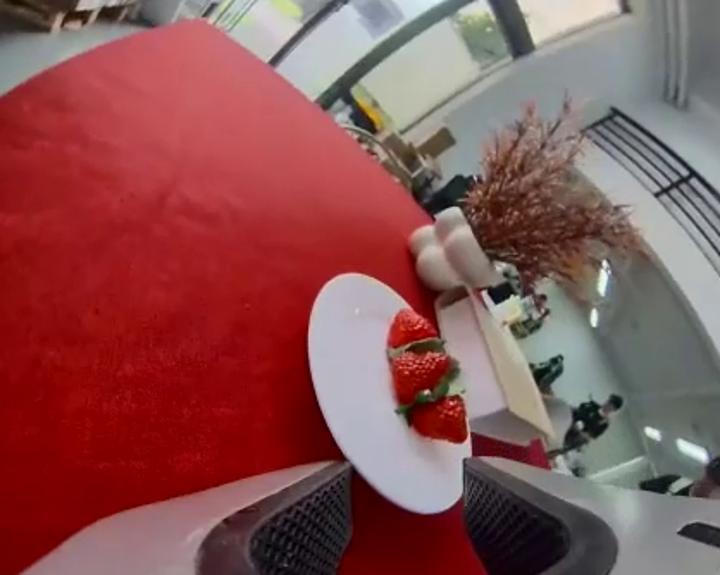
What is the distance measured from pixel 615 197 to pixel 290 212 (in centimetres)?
360.4

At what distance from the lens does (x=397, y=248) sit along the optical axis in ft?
0.99

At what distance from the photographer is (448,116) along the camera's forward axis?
277.6cm

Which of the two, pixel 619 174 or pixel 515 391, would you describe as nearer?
pixel 515 391

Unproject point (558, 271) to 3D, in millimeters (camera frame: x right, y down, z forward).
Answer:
(224, -27, 247)

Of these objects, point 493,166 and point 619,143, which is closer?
point 493,166

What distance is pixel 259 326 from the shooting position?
4.68 inches

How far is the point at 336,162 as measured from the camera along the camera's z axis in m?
0.30

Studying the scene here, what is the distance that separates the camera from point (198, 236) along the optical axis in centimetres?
11.8

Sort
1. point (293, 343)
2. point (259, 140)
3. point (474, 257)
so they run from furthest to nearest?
1. point (474, 257)
2. point (259, 140)
3. point (293, 343)

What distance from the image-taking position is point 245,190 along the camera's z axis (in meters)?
0.16

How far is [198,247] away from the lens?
11.5 cm

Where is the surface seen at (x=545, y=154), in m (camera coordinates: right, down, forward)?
(0.172, -0.139, 0.207)

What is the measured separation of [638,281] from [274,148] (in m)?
4.33

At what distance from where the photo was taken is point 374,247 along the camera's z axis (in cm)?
25.7

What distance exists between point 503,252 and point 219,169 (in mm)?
274

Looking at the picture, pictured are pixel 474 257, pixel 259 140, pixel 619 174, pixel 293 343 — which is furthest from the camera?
pixel 619 174

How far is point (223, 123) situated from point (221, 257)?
0.13 meters

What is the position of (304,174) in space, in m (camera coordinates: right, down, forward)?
(-0.051, -0.100, 0.229)

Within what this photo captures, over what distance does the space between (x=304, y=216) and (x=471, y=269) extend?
0.18 m

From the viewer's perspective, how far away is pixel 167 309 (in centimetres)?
9.3

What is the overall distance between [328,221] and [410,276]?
0.375 ft

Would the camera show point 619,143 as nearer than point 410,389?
No
